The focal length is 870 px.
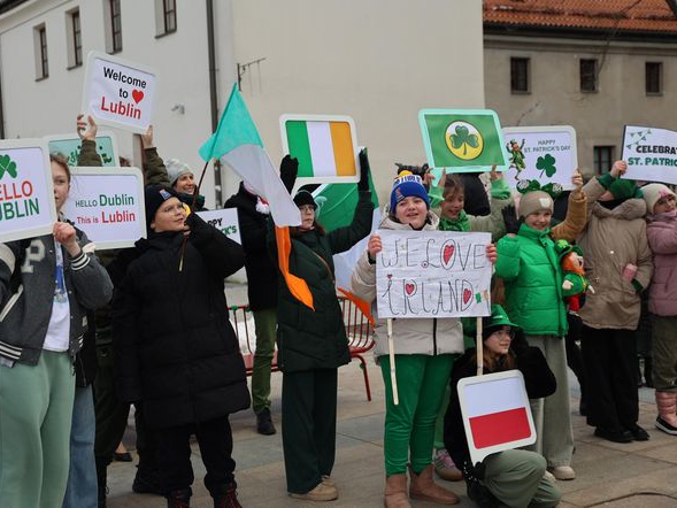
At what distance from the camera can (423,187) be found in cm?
501

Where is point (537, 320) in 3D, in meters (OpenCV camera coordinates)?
(1.23, 0.41, 5.41)

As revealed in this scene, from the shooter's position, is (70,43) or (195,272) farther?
(70,43)

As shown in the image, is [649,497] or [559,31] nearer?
[649,497]

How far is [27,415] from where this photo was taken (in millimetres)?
3737

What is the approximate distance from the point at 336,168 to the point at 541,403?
196 cm

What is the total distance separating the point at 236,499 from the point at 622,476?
2.40 meters

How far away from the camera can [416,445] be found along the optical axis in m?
5.04

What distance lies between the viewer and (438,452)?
5.73 m

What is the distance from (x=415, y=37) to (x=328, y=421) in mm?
15533

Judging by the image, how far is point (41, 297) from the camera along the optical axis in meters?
3.81

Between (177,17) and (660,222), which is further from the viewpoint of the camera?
(177,17)

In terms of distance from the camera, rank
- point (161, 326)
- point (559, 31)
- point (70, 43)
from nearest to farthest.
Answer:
1. point (161, 326)
2. point (70, 43)
3. point (559, 31)

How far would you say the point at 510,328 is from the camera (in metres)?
5.06

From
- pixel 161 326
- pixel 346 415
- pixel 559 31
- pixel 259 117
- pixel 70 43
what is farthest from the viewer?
pixel 559 31

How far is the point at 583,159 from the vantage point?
3021 cm

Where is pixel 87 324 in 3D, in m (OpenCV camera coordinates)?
(-1.21, 0.34, 4.18)

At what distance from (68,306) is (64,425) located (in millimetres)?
546

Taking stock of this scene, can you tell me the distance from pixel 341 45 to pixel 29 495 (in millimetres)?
15765

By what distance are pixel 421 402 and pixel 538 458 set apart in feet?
2.36

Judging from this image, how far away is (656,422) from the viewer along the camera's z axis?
6.53 m

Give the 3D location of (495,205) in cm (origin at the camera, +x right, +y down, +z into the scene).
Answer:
(100, -31, 551)

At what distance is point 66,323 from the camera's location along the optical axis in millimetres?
3906
